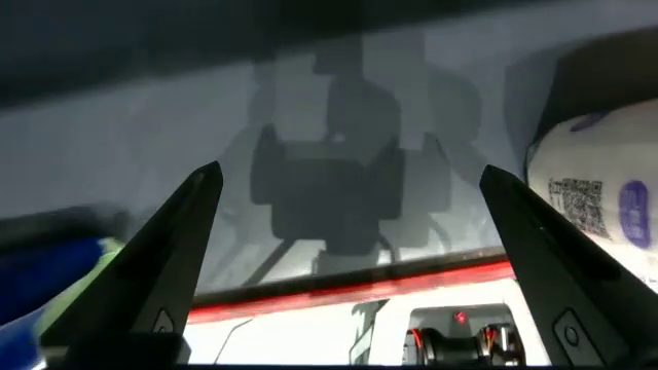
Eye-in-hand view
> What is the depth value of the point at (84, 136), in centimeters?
20.1 centimeters
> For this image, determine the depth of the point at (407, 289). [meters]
0.195 meters
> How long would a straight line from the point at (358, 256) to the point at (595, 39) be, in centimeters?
18.0 centimeters
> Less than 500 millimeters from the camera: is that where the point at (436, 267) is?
yes
